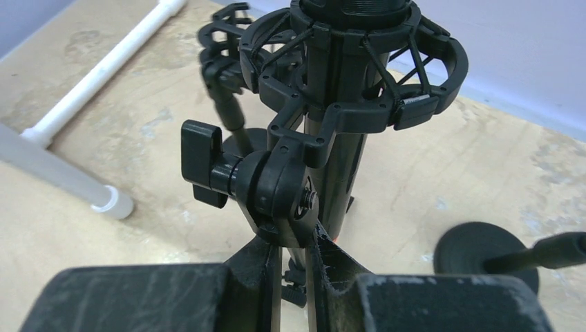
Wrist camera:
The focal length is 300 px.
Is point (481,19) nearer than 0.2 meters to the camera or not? no
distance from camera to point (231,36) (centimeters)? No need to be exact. 27 centimeters
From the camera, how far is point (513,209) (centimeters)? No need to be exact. 37 centimeters
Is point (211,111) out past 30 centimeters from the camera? yes
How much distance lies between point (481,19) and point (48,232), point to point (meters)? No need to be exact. 0.64 meters
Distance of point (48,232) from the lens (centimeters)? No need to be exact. 40 centimeters
